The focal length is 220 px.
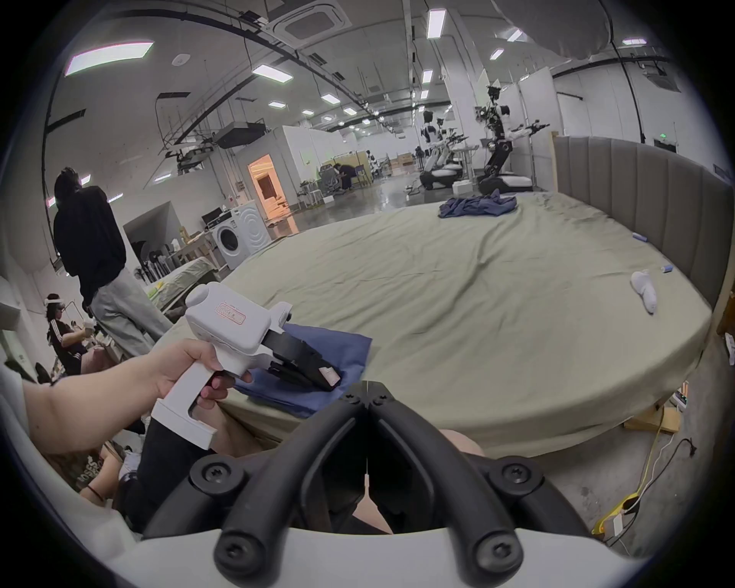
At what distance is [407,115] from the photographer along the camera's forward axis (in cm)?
575.1

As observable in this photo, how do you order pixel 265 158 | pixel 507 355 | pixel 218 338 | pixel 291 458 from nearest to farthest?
pixel 291 458 < pixel 218 338 < pixel 507 355 < pixel 265 158

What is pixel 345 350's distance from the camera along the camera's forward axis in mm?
340

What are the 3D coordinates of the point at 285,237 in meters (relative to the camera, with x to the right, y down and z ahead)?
(-0.559, -0.389, 1.396)

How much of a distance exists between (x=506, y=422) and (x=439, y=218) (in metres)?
0.821

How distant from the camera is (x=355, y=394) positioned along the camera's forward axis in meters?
0.095

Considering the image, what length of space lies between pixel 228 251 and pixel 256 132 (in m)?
5.632

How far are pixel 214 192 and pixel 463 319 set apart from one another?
8864 mm

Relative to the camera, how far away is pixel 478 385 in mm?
253

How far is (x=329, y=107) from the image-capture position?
5.801 meters

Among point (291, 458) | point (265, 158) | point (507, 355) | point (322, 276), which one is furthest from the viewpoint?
point (265, 158)

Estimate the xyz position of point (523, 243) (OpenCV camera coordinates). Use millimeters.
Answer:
(452, -148, 518)

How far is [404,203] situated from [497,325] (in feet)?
11.655

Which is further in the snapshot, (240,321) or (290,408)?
(290,408)

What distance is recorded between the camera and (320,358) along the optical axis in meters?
0.288

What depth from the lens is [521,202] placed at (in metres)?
0.817

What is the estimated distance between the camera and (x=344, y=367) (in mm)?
326

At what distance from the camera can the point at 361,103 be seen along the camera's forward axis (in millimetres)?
5757

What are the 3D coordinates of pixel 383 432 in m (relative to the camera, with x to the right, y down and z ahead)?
(0.006, 0.055, 0.075)

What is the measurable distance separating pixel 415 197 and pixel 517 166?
6.816 ft

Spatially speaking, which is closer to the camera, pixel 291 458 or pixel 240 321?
pixel 291 458

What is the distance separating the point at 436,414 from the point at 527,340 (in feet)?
0.610

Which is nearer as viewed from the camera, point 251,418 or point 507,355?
point 507,355
